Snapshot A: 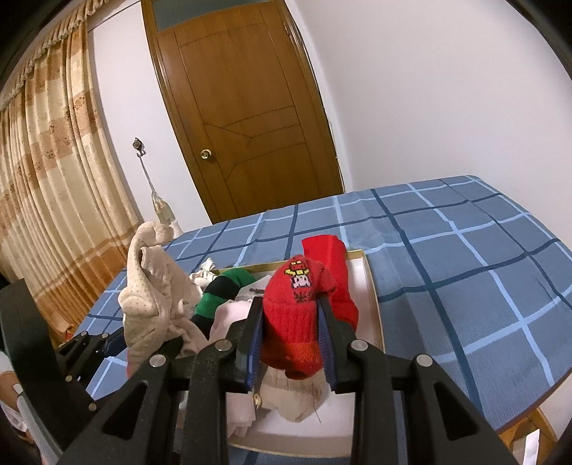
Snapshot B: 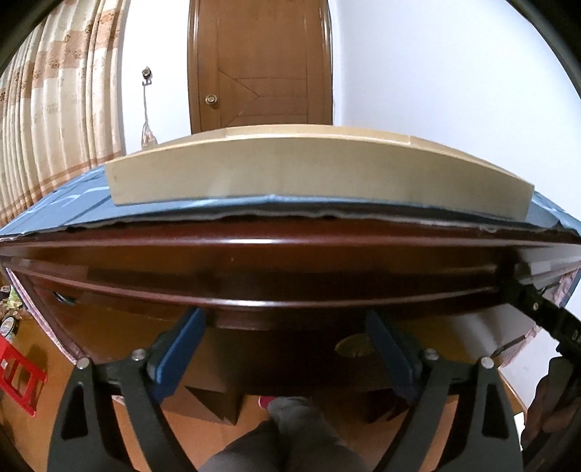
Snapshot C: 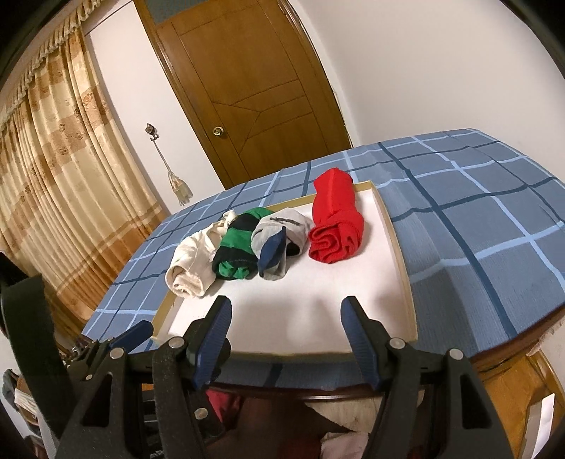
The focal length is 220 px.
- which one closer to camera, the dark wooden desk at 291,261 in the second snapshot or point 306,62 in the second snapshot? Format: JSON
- {"estimate": "dark wooden desk at 291,261 in the second snapshot"}
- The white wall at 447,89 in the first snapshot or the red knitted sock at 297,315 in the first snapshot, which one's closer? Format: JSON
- {"estimate": "red knitted sock"}
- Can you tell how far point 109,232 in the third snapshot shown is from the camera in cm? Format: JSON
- {"estimate_cm": 105.8}
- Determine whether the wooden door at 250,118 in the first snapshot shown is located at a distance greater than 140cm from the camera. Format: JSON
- {"estimate": false}
